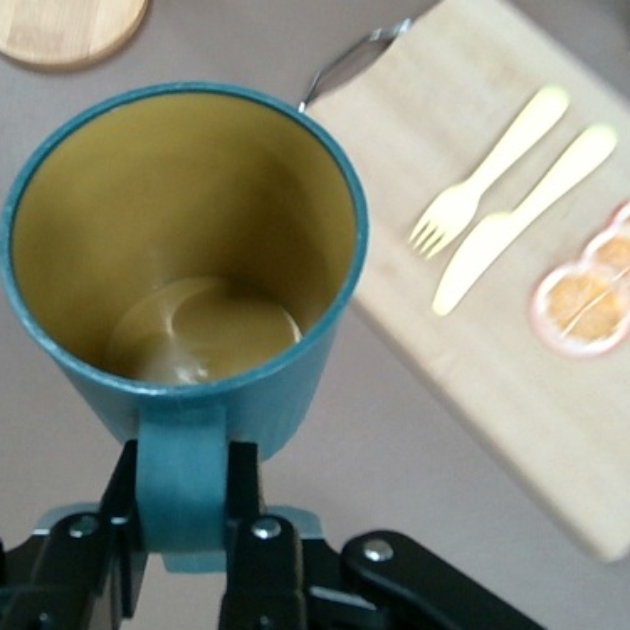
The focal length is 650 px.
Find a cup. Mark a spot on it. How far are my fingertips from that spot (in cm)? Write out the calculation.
Where the fingertips would meet: pixel (189, 505), depth ~ 16.4 cm
Cup: pixel (182, 247), depth ~ 21.3 cm
Forward = object depth - fingertip depth = 21.3 - 16.4 = 4.9 cm
Right of the fingertips ~ -0.5 cm
Down from the fingertips ~ -6.6 cm
Total distance = sqrt(forward**2 + right**2 + down**2) = sqrt(4.9**2 + (-0.5)**2 + (-6.6)**2) = 8.2 cm
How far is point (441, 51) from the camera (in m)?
0.47
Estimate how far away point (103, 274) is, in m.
0.20
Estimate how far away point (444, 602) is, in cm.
9.7
